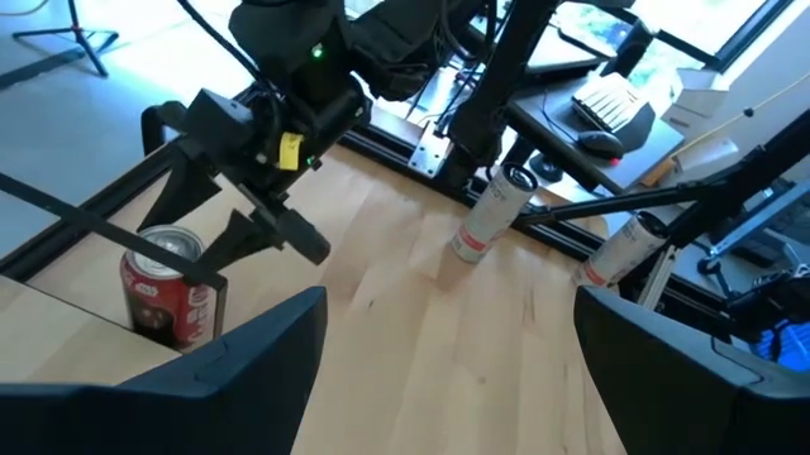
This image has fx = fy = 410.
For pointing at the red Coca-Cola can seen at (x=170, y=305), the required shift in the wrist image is down.
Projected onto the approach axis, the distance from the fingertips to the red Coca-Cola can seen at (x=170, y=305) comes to 20 centimeters.
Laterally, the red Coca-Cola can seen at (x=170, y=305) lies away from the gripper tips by 21 centimeters left.
